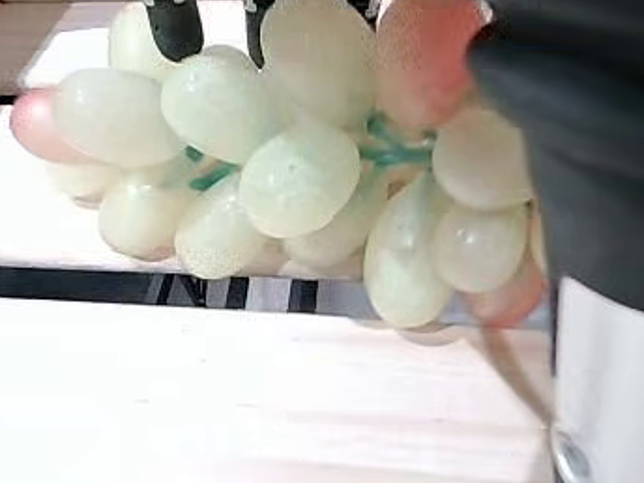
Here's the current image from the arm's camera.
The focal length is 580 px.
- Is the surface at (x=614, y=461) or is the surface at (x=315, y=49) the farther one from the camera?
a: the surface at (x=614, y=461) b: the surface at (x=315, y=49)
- b: the surface at (x=315, y=49)
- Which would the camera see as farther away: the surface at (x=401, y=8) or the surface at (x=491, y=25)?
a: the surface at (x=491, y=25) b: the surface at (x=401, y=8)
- b: the surface at (x=401, y=8)
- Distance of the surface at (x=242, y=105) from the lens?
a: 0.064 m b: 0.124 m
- b: 0.124 m
